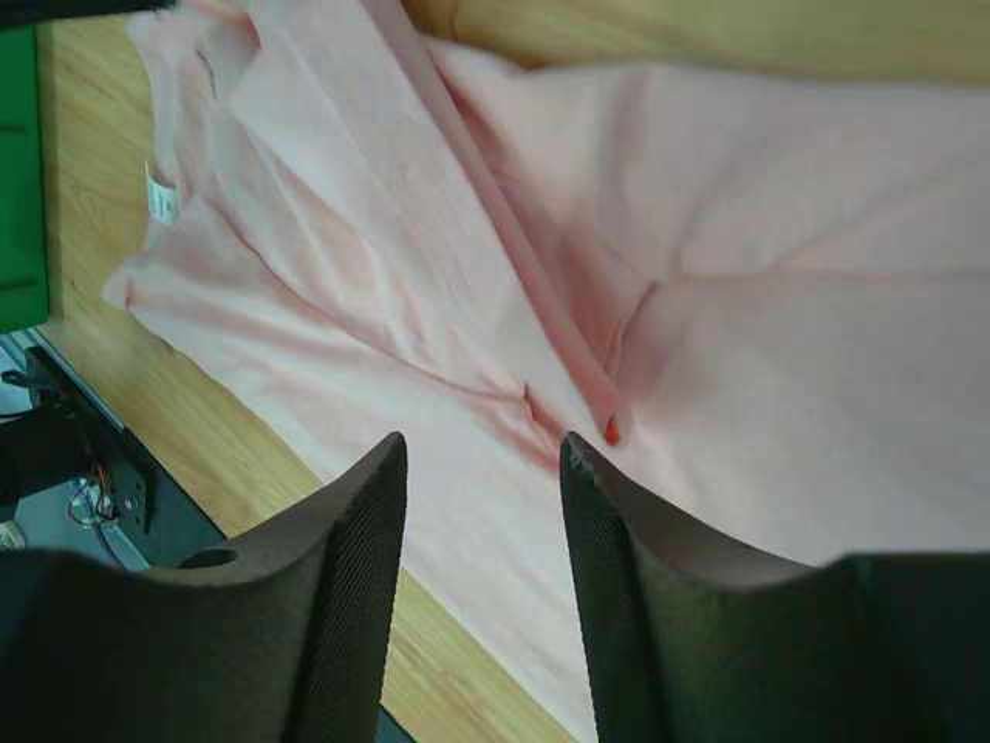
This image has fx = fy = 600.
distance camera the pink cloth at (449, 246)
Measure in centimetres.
19.6
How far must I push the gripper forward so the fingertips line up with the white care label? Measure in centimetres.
21.0
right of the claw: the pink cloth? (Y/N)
N
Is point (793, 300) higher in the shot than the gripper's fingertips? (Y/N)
Y
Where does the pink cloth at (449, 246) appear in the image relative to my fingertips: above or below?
above
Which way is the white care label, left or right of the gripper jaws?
left
